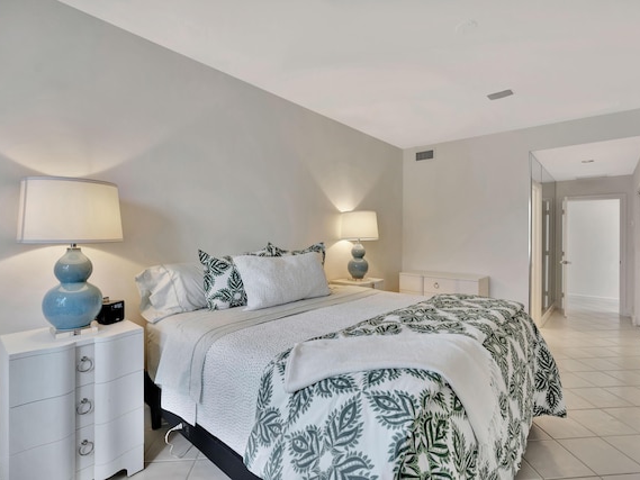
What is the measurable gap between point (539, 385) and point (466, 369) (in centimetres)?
128

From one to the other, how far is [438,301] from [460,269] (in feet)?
8.09

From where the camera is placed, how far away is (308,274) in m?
2.51

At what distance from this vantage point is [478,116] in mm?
3579

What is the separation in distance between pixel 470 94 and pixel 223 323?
9.53 ft

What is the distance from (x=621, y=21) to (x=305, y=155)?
8.28 feet

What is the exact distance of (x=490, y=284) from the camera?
417cm

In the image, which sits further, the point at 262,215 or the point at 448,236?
the point at 448,236

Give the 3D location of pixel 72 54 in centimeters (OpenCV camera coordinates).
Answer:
(-147, -110, 203)

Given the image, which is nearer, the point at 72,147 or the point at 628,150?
the point at 72,147

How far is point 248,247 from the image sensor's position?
2.93 meters

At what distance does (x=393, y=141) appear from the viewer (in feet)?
15.0

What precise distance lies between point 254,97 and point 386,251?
8.68 ft

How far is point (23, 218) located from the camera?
5.24 ft

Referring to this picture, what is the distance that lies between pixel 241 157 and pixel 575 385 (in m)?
3.47

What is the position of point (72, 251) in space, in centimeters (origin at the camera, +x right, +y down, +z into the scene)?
(-129, 6, 178)

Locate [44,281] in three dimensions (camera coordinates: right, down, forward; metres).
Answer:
(-1.55, 0.24, 1.93)

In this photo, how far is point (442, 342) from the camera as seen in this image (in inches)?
51.5

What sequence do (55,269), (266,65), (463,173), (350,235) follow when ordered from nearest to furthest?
(55,269) → (266,65) → (350,235) → (463,173)

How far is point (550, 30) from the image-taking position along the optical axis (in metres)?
2.07

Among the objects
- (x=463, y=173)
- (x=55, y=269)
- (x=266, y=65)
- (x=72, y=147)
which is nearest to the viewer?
(x=55, y=269)

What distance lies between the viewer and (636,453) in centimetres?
189

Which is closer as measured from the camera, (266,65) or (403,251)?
(266,65)
